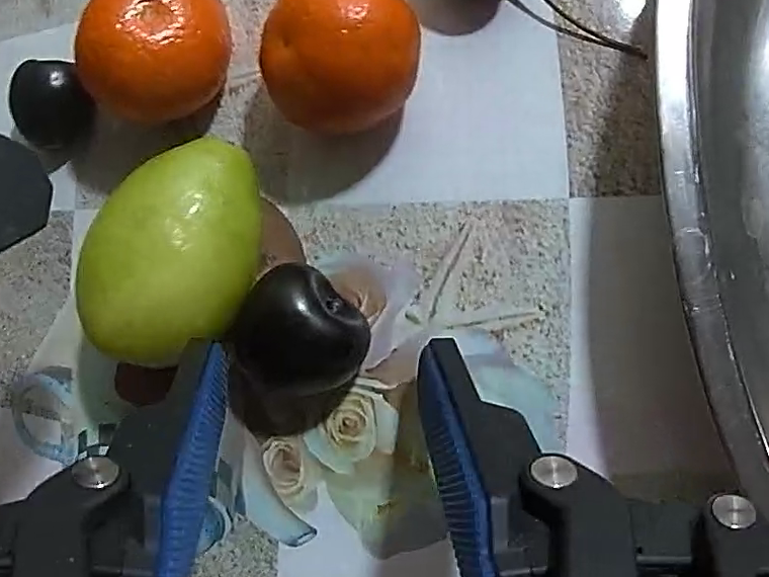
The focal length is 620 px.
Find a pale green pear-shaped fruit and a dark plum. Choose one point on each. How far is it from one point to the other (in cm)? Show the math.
Pale green pear-shaped fruit: at (168, 251), depth ≈ 12.2 cm
Dark plum: at (305, 322), depth ≈ 12.1 cm
Difference across the image ≈ 3.1 cm
Depth difference = 12.2 - 12.1 = 0.1 cm
Distance = √(difference across the image² + depth difference²) = √(3.1² + 0.1²) = 3.1 cm
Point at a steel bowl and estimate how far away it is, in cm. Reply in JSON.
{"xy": [684, 107], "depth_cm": 9.4}
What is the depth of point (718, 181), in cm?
10.0
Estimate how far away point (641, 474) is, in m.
0.112
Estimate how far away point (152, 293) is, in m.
0.120
